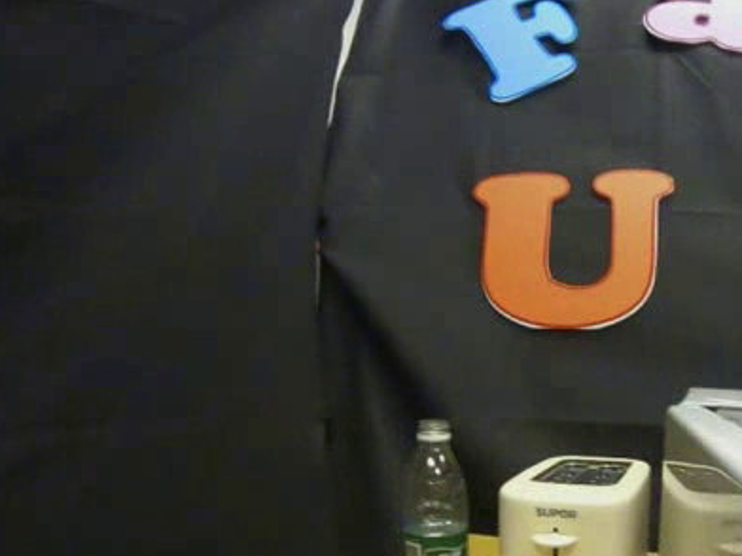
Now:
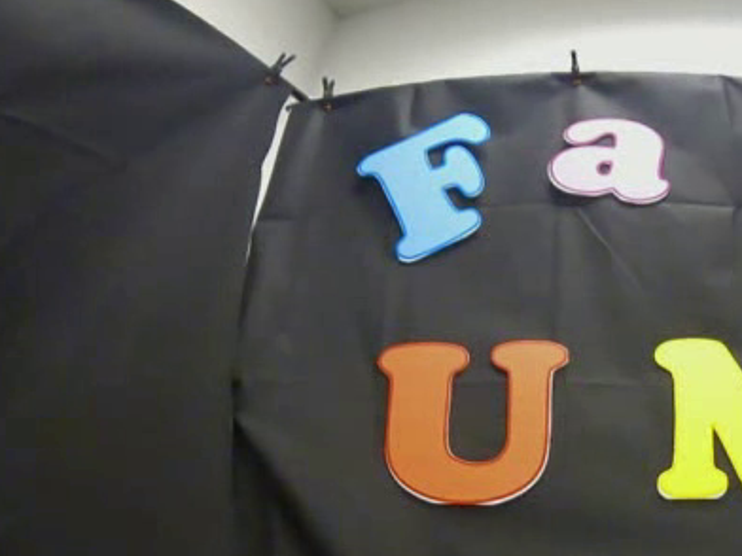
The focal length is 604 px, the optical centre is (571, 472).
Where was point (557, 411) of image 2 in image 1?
[663, 237]
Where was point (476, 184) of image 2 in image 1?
[568, 32]
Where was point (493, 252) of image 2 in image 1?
[590, 92]
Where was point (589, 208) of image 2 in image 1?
[689, 54]
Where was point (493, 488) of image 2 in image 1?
[596, 312]
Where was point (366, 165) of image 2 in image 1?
[452, 20]
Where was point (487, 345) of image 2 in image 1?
[588, 174]
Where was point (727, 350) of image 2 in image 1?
out of view
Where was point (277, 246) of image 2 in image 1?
[362, 97]
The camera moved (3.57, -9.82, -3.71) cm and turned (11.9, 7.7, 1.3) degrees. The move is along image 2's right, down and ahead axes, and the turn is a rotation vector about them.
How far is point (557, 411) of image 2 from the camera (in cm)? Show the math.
Same point in image 1: (663, 237)
Lens distortion: too large to triangulate
Estimated depth ≈ 92.6 cm
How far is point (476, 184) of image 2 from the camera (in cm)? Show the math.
Same point in image 1: (568, 32)
Lens distortion: too large to triangulate
Estimated depth ≈ 97.6 cm
